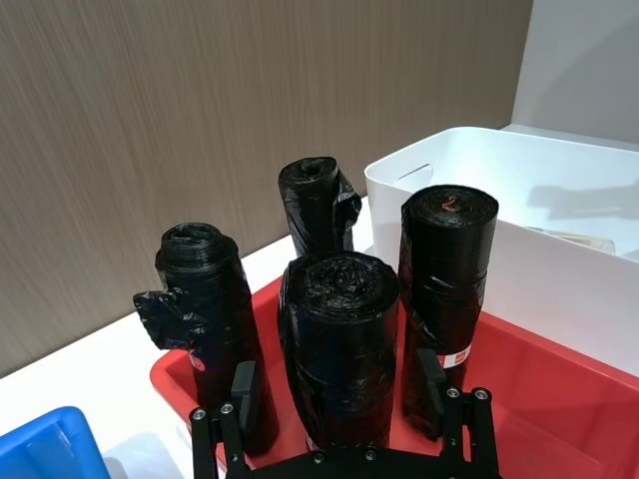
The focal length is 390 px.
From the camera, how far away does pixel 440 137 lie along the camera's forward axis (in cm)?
45.1

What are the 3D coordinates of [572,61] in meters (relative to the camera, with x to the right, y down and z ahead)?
(0.464, -0.321, 0.719)

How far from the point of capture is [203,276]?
182 millimetres

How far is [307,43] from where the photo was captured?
0.434 meters

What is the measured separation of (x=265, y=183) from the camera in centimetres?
45.9

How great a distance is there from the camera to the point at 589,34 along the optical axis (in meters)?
0.685

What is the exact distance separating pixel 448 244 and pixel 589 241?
0.895ft

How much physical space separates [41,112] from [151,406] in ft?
0.787

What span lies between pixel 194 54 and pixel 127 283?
0.227 metres

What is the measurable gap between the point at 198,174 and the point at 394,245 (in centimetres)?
20.9

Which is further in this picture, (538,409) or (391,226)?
(391,226)

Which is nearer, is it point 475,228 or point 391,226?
point 475,228

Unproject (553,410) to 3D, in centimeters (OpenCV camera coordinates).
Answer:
(14.7, 11.1, 24.6)

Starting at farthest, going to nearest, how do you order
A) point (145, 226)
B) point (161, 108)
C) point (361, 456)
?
1. point (145, 226)
2. point (161, 108)
3. point (361, 456)

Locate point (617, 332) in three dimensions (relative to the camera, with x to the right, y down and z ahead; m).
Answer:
(0.191, 0.063, 0.251)

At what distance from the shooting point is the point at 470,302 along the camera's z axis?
0.204 meters

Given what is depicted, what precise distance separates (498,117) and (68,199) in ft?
2.539

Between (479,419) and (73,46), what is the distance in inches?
14.09

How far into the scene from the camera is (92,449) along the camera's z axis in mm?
201

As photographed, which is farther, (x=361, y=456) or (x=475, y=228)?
(x=475, y=228)

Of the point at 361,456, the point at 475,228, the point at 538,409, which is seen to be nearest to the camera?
the point at 361,456

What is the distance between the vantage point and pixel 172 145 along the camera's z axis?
370 mm

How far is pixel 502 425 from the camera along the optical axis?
0.865 feet
